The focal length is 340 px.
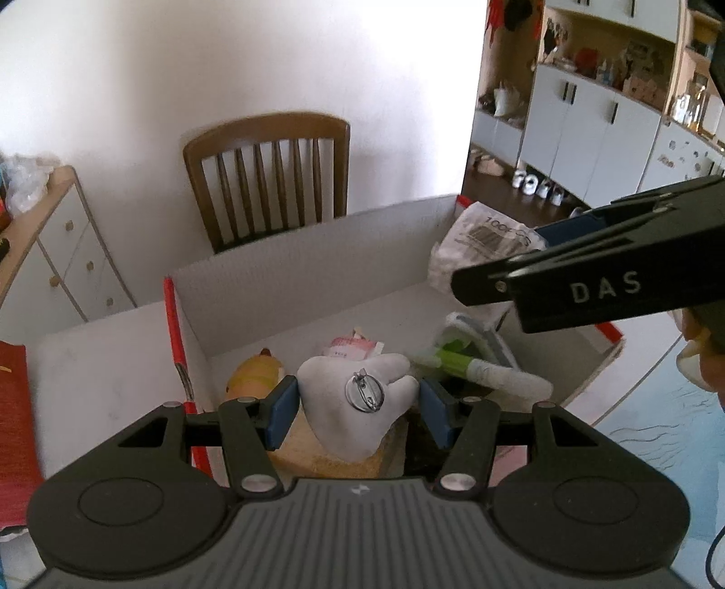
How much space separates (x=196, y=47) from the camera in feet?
1.928

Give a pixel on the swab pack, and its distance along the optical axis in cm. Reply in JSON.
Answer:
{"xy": [487, 245], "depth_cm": 17.4}

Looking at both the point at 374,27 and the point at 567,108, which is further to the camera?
the point at 567,108

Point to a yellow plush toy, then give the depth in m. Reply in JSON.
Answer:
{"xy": [256, 376], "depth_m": 0.237}

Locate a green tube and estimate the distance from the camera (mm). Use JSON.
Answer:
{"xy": [458, 363], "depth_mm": 247}

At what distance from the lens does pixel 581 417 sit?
0.847ft

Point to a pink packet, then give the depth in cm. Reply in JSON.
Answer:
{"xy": [351, 349], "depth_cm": 22.9}

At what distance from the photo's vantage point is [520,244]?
17.5 cm

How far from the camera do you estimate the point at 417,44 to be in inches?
30.50

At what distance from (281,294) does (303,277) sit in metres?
0.025

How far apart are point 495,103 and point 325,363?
2.896m

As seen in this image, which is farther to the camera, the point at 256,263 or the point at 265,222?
the point at 265,222

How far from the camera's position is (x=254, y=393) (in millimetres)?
224

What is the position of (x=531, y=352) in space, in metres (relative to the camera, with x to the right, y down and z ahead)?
(0.159, 0.047, 0.281)

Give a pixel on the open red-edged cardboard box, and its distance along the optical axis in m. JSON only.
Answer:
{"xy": [317, 267], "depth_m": 0.292}

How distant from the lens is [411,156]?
41.82 inches

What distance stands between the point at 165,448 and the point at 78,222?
0.946 m

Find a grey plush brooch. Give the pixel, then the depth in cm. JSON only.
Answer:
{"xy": [358, 403], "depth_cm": 13.8}

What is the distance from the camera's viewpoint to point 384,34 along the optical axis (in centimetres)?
72.9

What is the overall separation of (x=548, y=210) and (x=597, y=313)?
245.8cm

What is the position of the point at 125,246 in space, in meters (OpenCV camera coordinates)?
(-0.724, -0.170, 0.866)

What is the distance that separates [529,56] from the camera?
186.0 centimetres

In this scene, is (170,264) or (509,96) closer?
(170,264)
